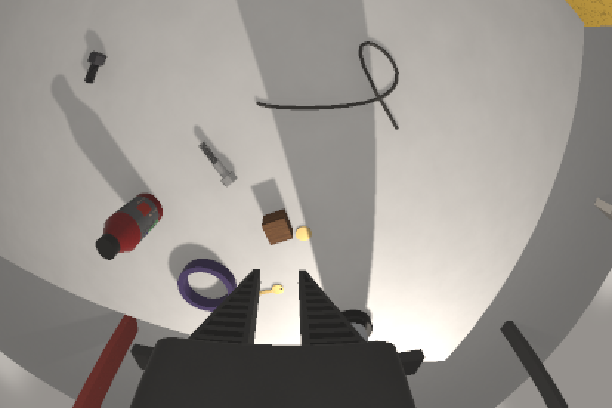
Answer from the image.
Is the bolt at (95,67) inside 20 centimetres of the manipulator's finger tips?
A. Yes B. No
B. No
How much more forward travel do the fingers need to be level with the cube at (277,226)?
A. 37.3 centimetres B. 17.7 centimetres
B. 17.7 centimetres
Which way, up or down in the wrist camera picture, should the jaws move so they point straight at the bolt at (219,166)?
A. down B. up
B. up
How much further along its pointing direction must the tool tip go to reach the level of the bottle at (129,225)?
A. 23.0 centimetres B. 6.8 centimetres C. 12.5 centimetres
C. 12.5 centimetres
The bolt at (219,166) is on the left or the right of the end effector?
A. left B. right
A. left
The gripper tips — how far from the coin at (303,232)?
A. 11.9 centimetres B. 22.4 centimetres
B. 22.4 centimetres
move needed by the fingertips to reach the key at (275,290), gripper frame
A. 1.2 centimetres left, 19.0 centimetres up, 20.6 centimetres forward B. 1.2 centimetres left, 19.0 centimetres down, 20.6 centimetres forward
B. 1.2 centimetres left, 19.0 centimetres down, 20.6 centimetres forward
